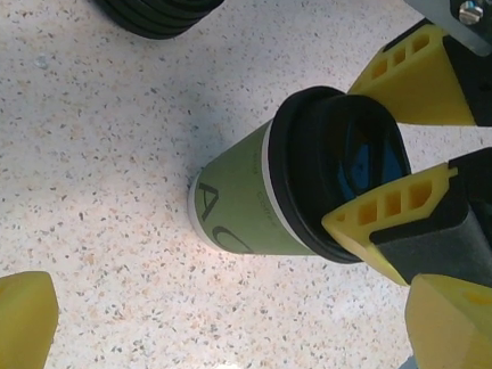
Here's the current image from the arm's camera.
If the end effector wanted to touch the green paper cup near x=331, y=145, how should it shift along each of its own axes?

0.044 m right; 0.021 m down; 0.106 m forward

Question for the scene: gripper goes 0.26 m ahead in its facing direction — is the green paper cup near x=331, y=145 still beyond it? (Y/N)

N

